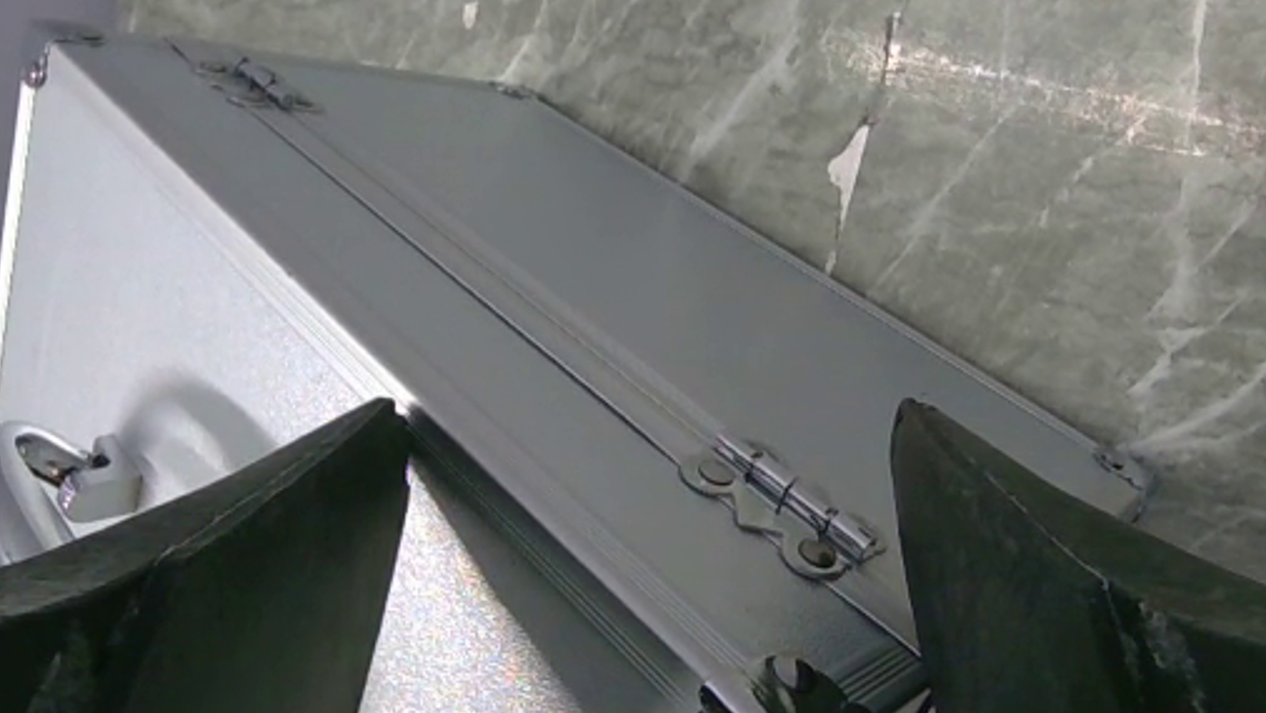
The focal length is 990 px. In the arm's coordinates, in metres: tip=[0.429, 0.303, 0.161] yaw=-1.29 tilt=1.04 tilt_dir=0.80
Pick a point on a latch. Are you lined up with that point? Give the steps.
Latch: pixel (824, 541)
Going straight down, the gripper lands at: (1013, 359)
Offset right in the picture: about 0.021 m (as if seen from straight overhead; perspective puts the point's pixel left of the landing spot)
Offset up in the picture: about -0.017 m
Picture right, in the arm's axes = (cos(yaw), sin(yaw)) = (cos(-1.29), sin(-1.29)) = (0.277, -0.961)
Picture up, in the arm's axes = (-sin(yaw), cos(yaw)) = (0.961, 0.277)
Move = offset right * picture right + offset up * picture up = 0.021 * (0.277, -0.961) + (-0.017) * (0.961, 0.277) = (-0.011, -0.025) m
Goal = tip + move = (0.429, 0.303) + (-0.011, -0.025) = (0.418, 0.278) m
Length of the move = sqrt((-0.011)^2 + (-0.025)^2) = 0.027 m
Lined up (within 0.02 m)? 0.027 >= 0.02, so no
